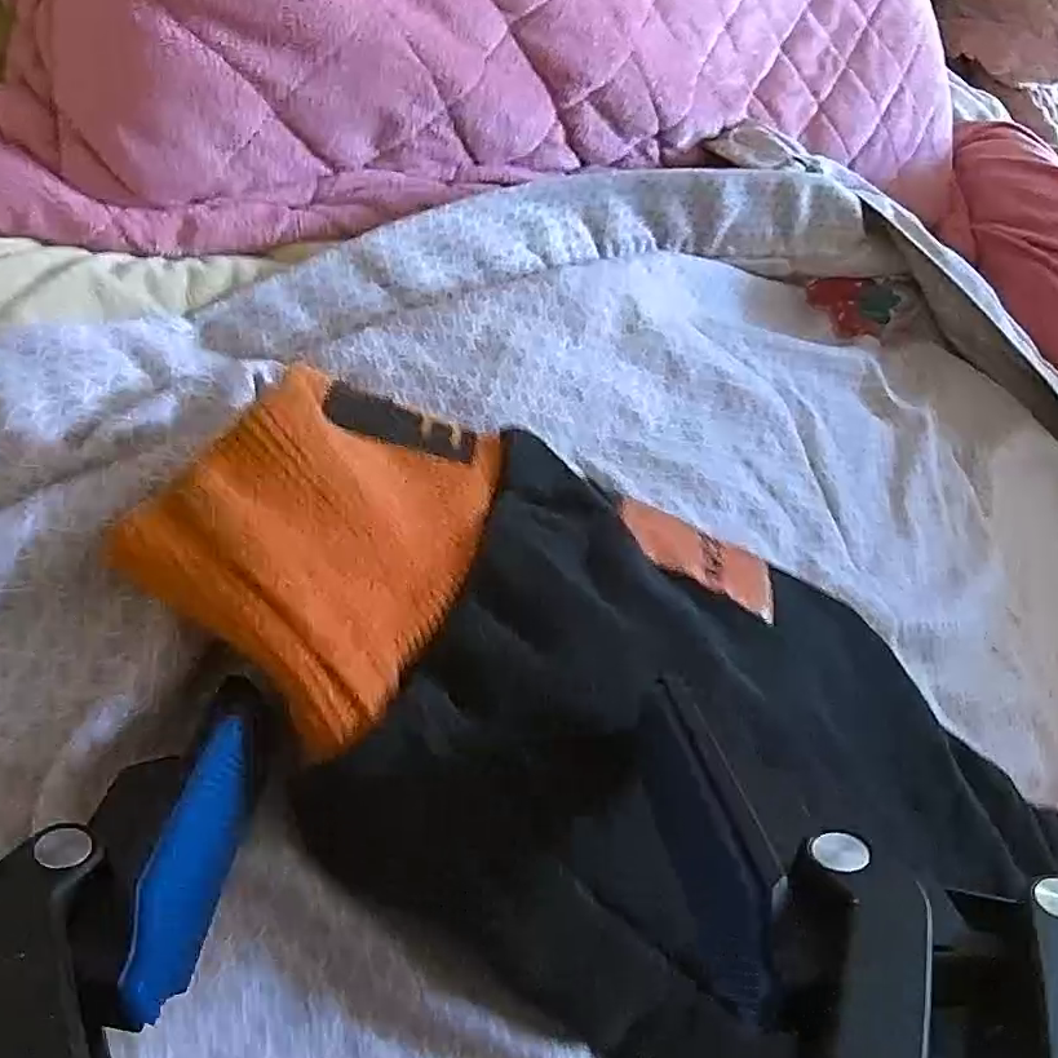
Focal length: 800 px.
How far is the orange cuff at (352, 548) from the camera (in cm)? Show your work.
Actual size ≈ 4.6 cm
Edges: (230, 428), (436, 631)
Size in pixels = √((436 − 230)² + (631 − 428)²) = 289 px
Depth = focal length × actual size / size in pixels = 800 × 4.6 / 289 = 12.7 cm
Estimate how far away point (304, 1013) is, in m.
0.098
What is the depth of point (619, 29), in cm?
27.1
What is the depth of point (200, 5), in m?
0.177
